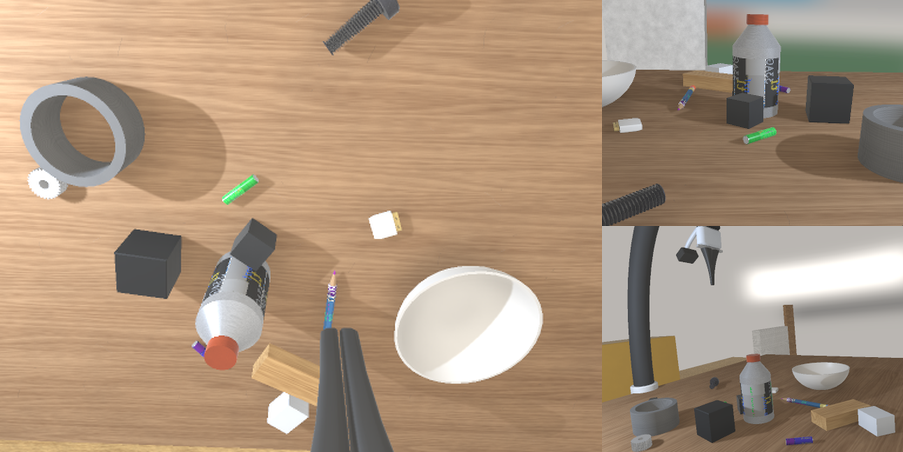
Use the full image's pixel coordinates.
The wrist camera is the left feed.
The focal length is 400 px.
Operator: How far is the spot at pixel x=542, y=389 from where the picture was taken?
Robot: The depth is 22.3 in.
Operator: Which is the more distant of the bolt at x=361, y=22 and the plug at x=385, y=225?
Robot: The plug is the farther one.
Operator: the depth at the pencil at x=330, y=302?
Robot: About 19.5 in from the camera.
